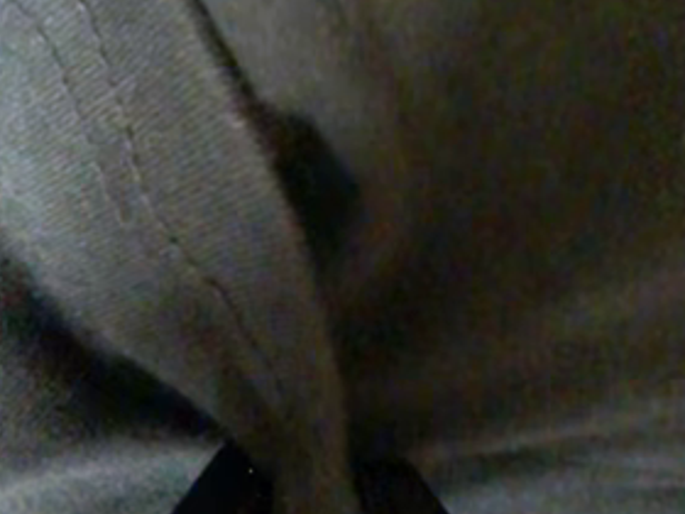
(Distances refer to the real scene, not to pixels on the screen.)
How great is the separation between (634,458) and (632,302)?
0.86 inches

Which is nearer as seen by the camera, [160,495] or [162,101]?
[162,101]

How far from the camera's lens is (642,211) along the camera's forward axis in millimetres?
80

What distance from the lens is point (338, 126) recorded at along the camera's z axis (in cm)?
8.1

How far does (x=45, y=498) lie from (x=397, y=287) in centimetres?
5.7

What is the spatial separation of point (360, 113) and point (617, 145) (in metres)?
0.025

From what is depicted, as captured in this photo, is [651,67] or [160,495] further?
[160,495]

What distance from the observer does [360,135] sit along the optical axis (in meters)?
0.081

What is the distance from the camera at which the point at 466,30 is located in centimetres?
7.4

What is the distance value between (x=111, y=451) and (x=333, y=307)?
3.5 cm

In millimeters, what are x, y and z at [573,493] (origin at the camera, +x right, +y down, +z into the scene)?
(28, 28, 99)

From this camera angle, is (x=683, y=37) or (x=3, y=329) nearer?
(x=683, y=37)

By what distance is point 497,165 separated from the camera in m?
0.080

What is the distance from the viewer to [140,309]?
93 mm

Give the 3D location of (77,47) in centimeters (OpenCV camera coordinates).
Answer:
(-2.8, -2.2, 8.0)

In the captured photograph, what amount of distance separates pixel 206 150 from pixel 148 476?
45mm

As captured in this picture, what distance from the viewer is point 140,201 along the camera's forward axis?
0.284ft

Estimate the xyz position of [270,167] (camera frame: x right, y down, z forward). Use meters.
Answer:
(-0.008, -0.009, 0.082)

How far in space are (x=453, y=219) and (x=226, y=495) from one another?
0.116 ft

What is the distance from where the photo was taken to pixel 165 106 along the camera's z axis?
81 mm

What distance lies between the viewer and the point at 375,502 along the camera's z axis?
81 millimetres
